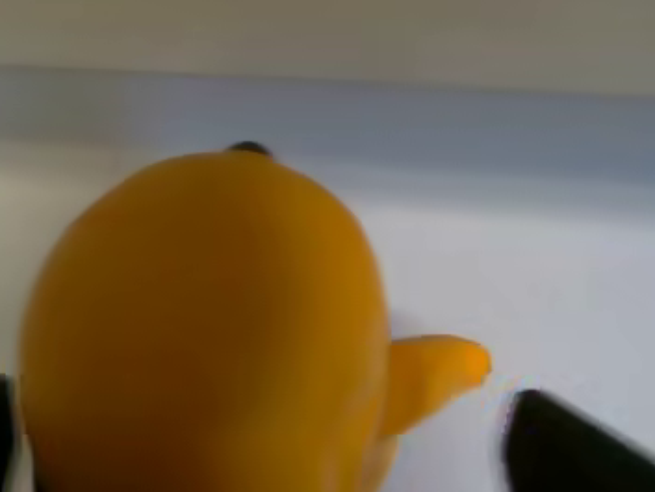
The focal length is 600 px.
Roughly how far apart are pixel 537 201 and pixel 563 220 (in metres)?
0.01

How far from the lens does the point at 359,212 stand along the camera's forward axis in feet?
0.77

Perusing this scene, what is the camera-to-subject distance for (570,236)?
0.23 metres

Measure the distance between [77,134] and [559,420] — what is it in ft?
0.73

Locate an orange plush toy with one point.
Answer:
(205, 362)

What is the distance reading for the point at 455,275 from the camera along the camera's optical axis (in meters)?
0.22

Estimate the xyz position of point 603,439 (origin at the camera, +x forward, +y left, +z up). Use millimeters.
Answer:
(92, -38, -27)

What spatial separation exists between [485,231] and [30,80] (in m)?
0.21

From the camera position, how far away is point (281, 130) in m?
0.25

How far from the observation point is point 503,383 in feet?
0.68

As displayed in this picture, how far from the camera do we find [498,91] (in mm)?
267

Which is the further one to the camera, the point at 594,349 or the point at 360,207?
the point at 360,207

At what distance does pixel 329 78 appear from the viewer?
26.7 centimetres

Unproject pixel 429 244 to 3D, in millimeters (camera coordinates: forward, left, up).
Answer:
(230, -36, 1)

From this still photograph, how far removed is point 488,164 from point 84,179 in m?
0.16

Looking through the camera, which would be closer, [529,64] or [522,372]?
[522,372]

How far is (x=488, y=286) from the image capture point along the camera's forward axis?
0.730 feet

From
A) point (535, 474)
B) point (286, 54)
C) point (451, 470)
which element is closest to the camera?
point (535, 474)
